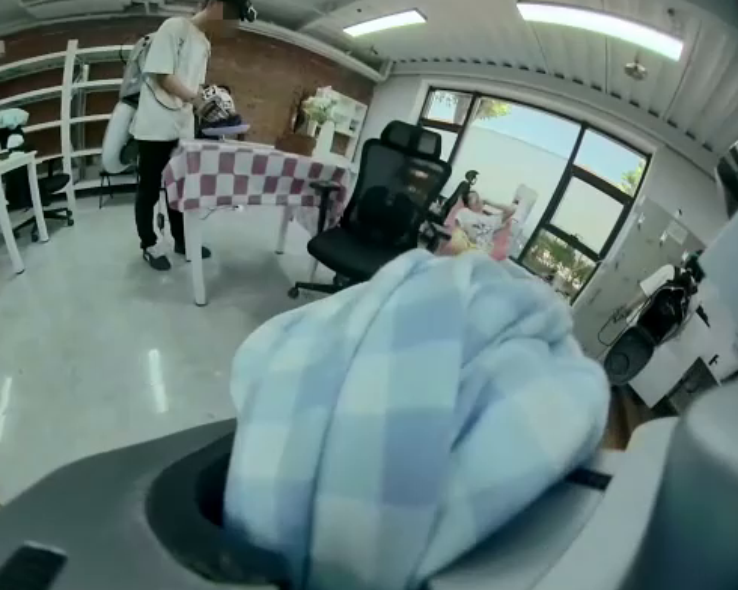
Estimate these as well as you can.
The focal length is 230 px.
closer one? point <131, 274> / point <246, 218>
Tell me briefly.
The nearer one is point <131, 274>.
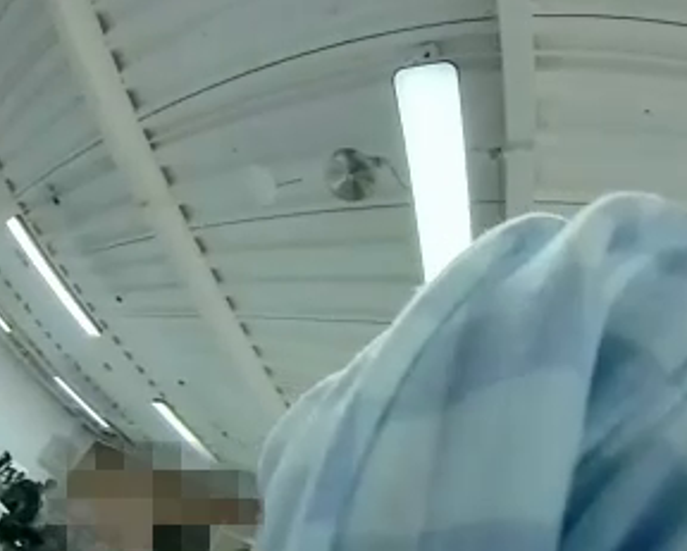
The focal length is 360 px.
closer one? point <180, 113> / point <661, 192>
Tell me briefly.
The nearer one is point <661, 192>.
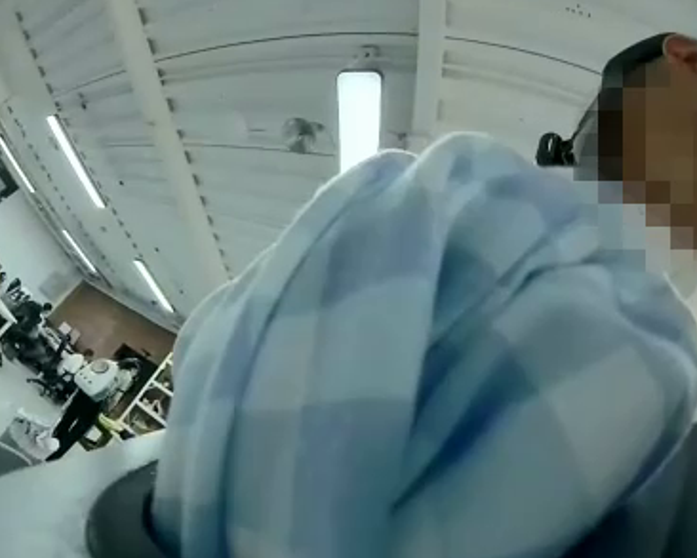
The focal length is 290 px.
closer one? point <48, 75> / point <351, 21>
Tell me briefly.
The nearer one is point <351, 21>.
